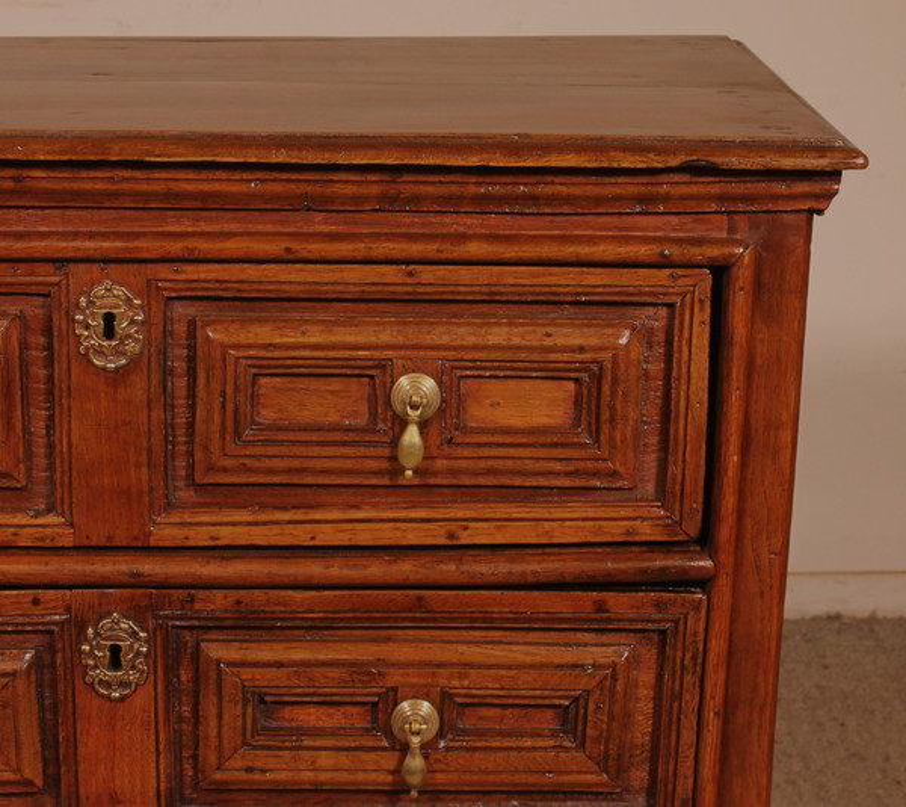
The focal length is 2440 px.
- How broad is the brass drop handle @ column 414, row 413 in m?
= 0.03
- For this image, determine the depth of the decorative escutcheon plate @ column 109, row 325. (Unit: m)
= 1.78
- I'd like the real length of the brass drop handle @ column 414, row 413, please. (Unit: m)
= 0.08
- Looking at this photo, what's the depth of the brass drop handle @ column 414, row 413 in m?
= 1.79
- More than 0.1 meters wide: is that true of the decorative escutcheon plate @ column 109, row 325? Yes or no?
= No.
